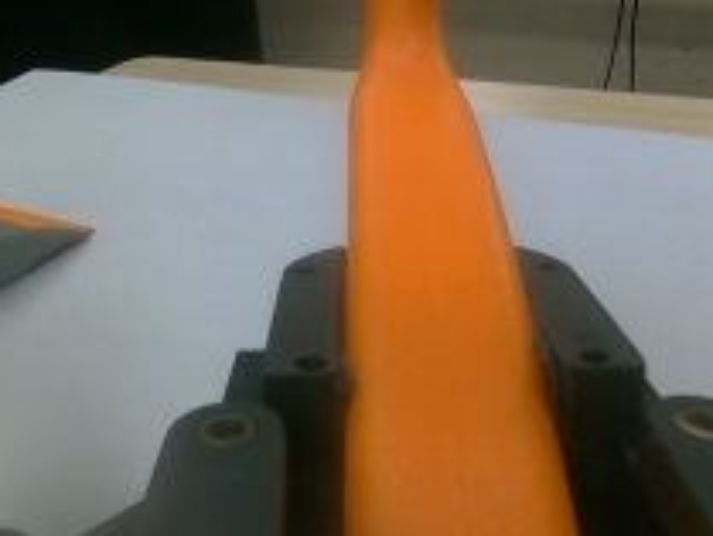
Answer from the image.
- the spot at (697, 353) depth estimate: 22.2 centimetres
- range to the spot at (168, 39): 124.3 centimetres
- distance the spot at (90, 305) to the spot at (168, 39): 106.3 centimetres
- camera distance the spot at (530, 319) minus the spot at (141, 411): -14.0 centimetres
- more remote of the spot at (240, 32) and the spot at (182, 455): the spot at (240, 32)
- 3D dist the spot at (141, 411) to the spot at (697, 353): 17.0 centimetres
